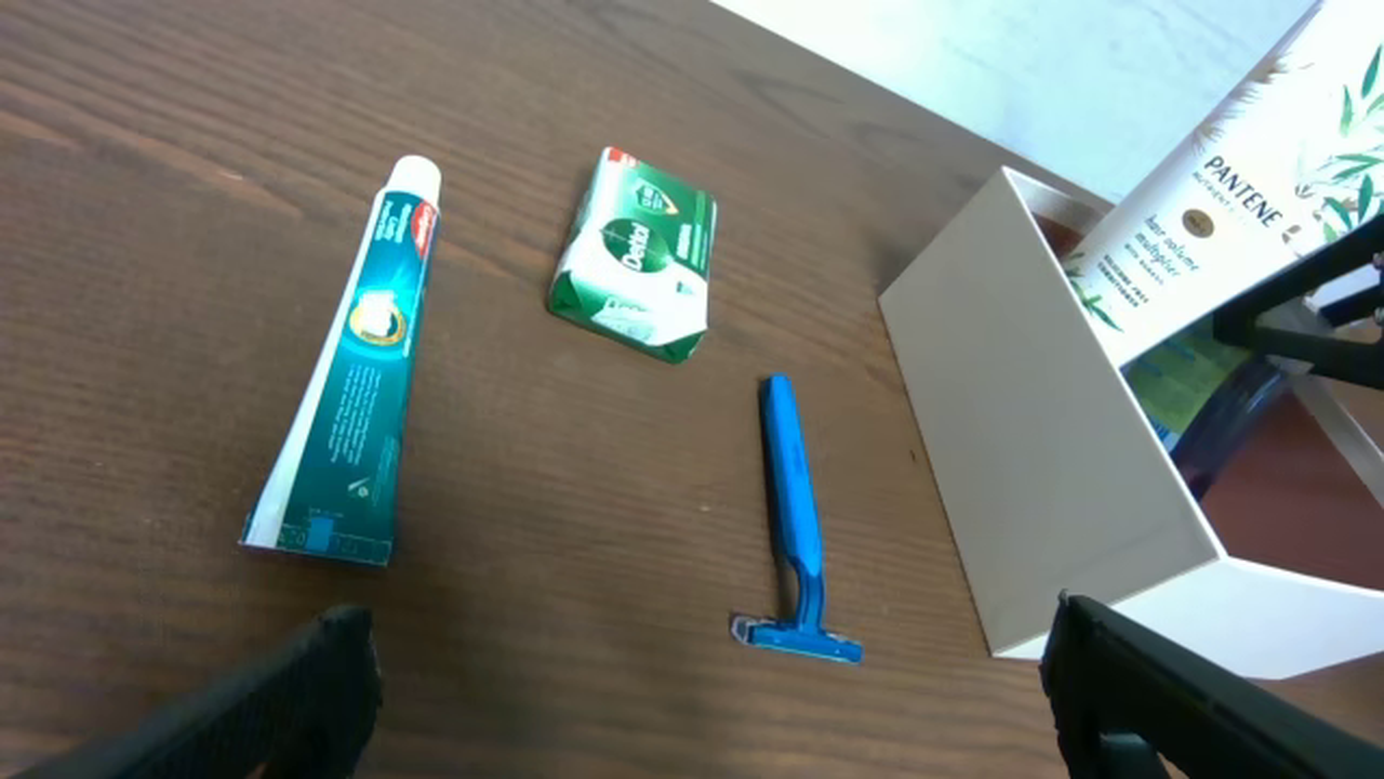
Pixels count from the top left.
Q1. Width of the green soap packet at <632, 278> please.
A1. Approximately 5.5 cm

